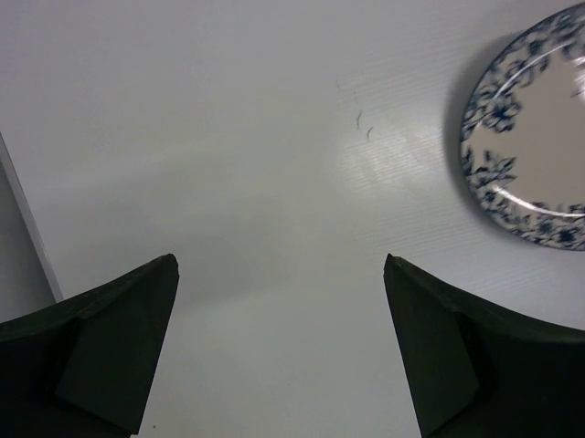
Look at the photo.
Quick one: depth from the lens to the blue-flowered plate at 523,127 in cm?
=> Maybe 35.0 centimetres.
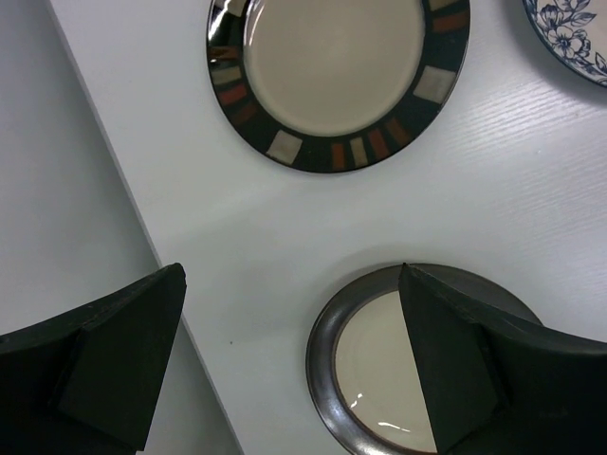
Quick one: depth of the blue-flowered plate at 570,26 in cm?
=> Maybe 27.4 centimetres.
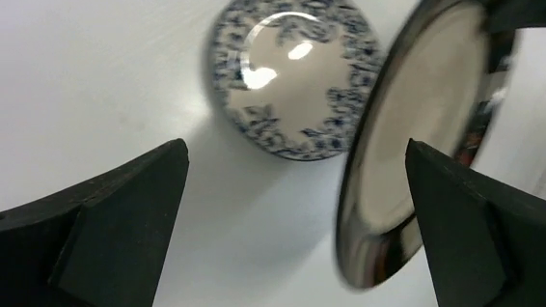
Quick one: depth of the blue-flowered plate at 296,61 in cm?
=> Maybe 45.0 centimetres.
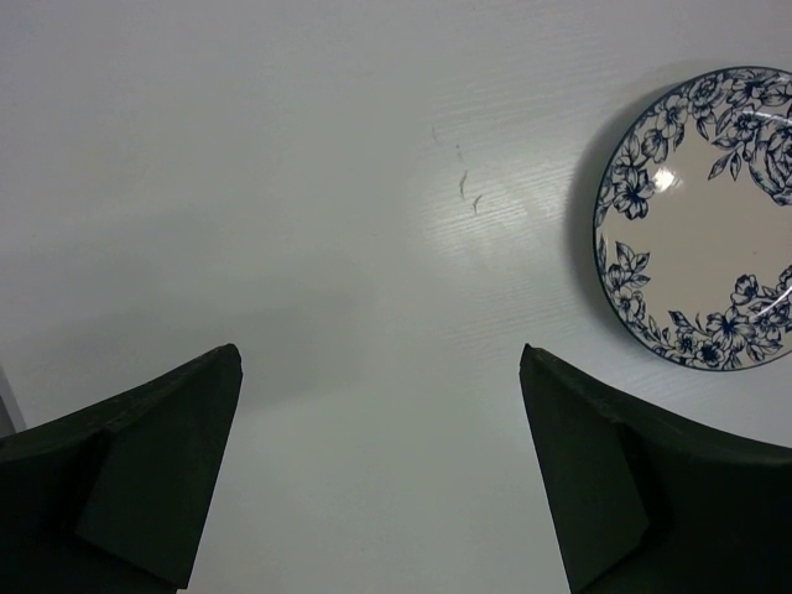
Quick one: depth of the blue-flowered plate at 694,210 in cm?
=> Maybe 35.7 centimetres.
